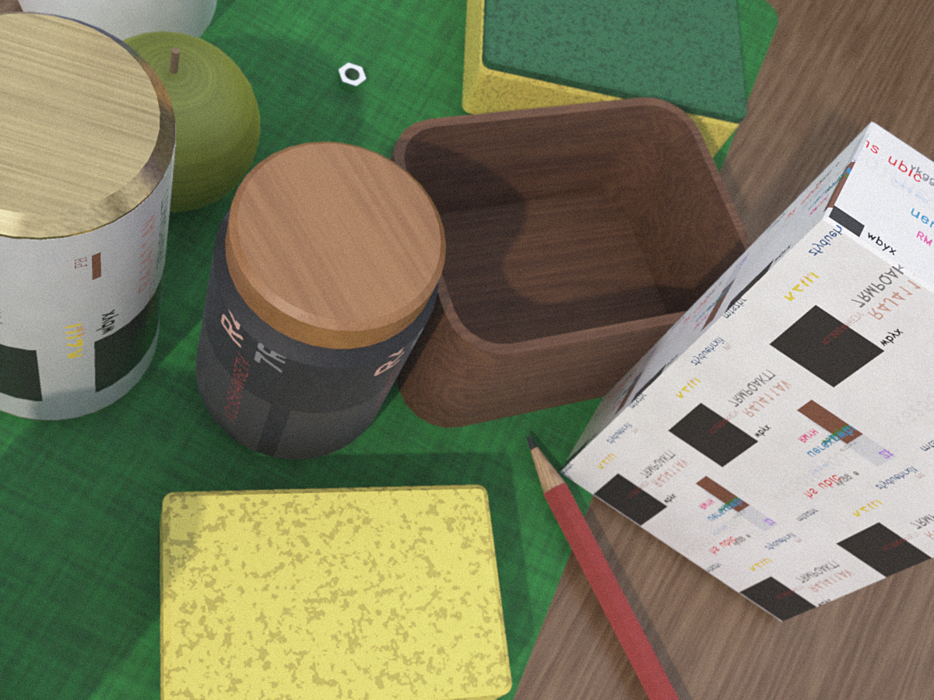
[request] Between the box @ (793, 397) and the spot at pixel (516, 28), which is nearer the lens?
[reply] box @ (793, 397)
[request] Between the spot at pixel (19, 103) and the bin @ (560, 250), which is nearer the lens?
[reply] spot at pixel (19, 103)
[request] Between the jar @ (316, 297) and the nut @ (351, 72), which is nearer the lens?
[reply] jar
[request] Between the spot at pixel (589, 60) and the spot at pixel (107, 202), which is nearer the lens?
[reply] spot at pixel (107, 202)
[request] Between the spot at pixel (680, 140) and the spot at pixel (139, 169), which is nearer the lens?
[reply] spot at pixel (139, 169)
